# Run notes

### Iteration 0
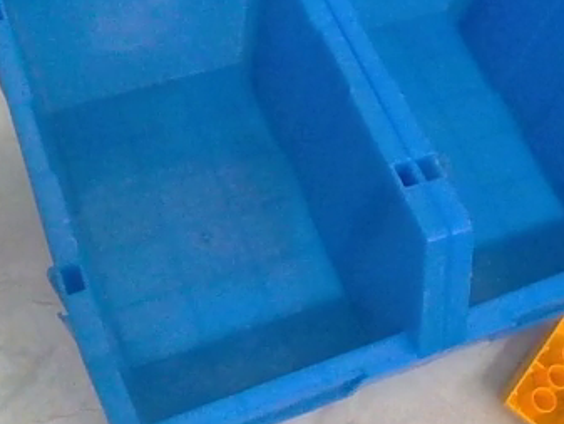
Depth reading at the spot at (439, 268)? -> 27.6 centimetres

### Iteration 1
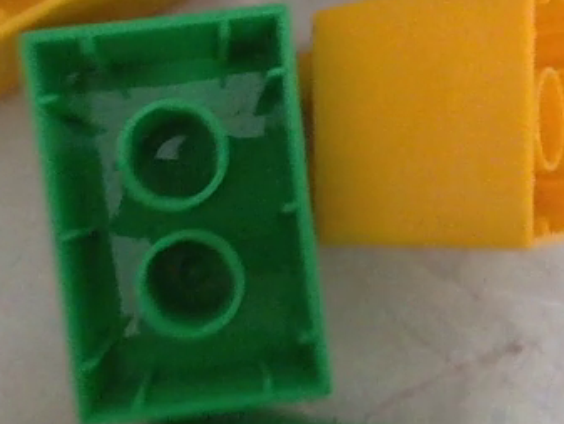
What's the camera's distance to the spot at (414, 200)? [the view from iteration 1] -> 8.2 centimetres

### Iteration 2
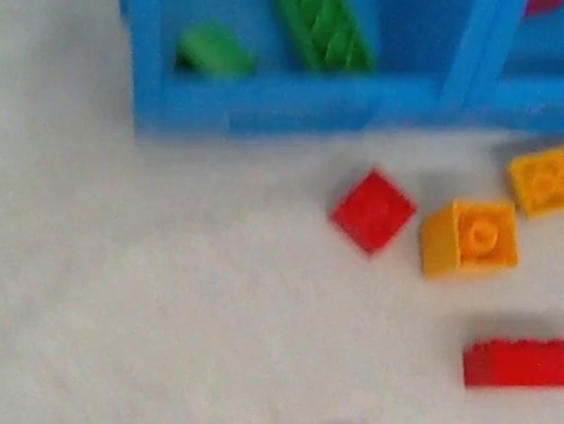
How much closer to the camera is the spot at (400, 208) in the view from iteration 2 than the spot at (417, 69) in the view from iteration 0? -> 11.2 centimetres
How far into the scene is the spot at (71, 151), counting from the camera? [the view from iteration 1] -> 8.3 centimetres
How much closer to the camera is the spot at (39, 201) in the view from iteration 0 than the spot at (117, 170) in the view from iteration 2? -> 7.7 centimetres
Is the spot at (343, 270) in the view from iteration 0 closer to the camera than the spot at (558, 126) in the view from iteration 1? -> No
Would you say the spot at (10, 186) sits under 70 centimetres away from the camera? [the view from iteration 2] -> Yes
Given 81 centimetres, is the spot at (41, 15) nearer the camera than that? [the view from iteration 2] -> Yes
